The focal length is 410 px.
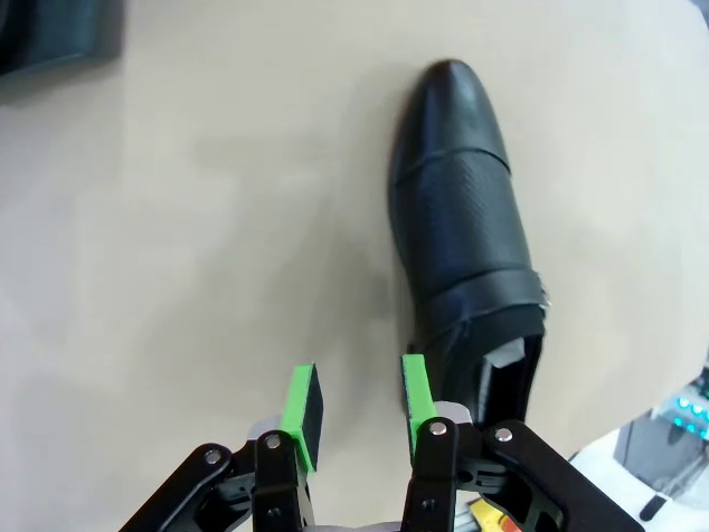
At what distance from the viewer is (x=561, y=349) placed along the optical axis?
1.131 feet

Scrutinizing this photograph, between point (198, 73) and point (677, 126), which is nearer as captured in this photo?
point (198, 73)

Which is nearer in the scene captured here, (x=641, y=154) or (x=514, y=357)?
(x=514, y=357)

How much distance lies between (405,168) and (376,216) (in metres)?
0.040

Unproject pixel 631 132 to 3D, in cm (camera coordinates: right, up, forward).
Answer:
(28.2, 13.7, 33.1)

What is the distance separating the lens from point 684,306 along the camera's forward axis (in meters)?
0.416

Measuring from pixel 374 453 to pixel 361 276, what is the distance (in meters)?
0.146

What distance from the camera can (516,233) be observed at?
0.230 meters

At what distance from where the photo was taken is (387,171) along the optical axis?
0.265 m

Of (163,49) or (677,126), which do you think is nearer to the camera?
(163,49)

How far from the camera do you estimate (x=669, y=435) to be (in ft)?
6.649

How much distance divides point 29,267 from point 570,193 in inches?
16.51

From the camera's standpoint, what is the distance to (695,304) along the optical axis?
0.426m

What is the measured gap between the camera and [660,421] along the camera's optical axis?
192.5cm

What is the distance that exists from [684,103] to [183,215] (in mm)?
564

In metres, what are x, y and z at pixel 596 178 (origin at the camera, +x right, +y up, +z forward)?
(0.223, 0.082, 0.324)

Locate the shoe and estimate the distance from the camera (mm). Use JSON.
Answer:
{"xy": [465, 220], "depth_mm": 224}

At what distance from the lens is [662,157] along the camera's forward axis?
0.354 m
